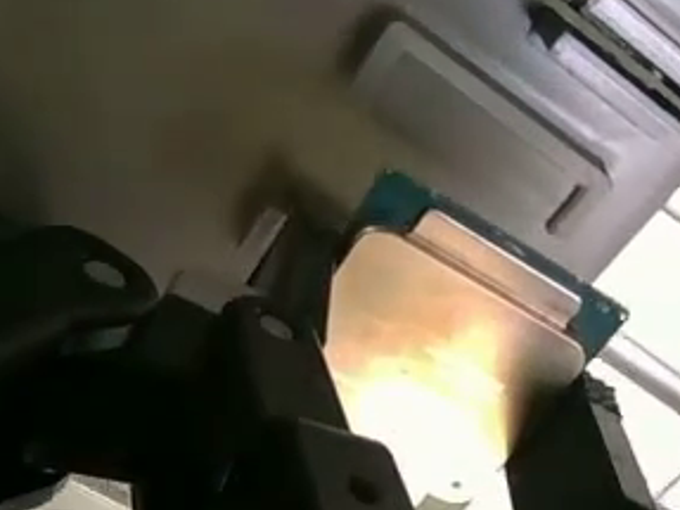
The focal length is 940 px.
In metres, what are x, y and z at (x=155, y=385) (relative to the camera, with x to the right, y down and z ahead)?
(-0.021, 0.015, 0.110)

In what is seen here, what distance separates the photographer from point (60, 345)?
0.101 meters

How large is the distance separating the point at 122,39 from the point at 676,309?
0.476 ft

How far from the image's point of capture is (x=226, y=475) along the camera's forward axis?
0.318ft

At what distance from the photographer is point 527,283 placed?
0.137 meters

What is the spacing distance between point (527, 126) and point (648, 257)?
2.09 inches

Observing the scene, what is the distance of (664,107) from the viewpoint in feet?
0.600

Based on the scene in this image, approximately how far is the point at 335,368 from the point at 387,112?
0.256 ft

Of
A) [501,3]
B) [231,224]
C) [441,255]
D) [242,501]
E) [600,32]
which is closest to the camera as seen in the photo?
[242,501]

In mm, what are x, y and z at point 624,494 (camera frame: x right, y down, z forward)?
(38, 32, 121)

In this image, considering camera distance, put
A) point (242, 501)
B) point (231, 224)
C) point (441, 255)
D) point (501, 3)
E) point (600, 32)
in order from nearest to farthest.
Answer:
point (242, 501) < point (441, 255) < point (600, 32) < point (501, 3) < point (231, 224)

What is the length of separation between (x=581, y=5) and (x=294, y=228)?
75mm

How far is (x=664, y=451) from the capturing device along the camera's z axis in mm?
250

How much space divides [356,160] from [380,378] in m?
0.082

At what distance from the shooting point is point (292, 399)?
0.102m

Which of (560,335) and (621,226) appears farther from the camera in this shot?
(621,226)

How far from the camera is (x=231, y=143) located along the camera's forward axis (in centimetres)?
21.5

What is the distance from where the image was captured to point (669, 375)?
0.241 metres

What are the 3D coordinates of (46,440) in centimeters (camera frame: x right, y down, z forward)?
(-3.2, 2.0, 10.2)

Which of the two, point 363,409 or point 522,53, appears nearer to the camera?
point 363,409

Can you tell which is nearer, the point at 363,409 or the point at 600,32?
the point at 363,409

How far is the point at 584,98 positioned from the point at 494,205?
3.0 cm

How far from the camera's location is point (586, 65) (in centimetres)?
18.1
